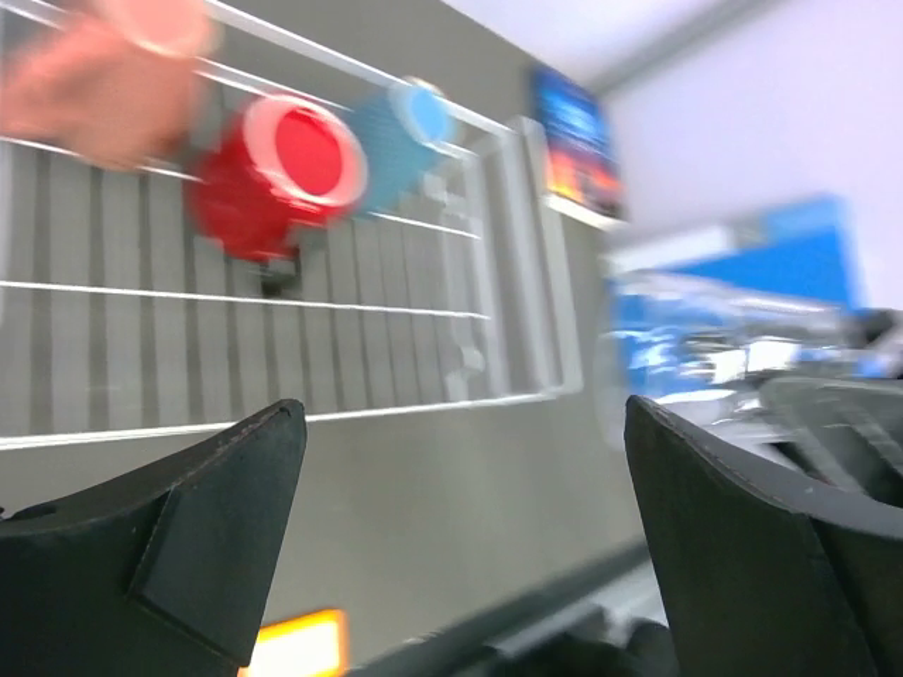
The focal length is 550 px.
**Question:** Work out how far the red mug at [287, 168] is from the camera's viewpoint. A rough figure will do. Answer in a sentence.
**Answer:** In camera coordinates, the red mug at [287, 168] has a depth of 324 mm.

**Question:** Give me the longest visible dimension of the red mug at [287, 168]. A rough figure will do. Answer in a sentence.
**Answer:** In real life, the red mug at [287, 168] is about 113 mm long.

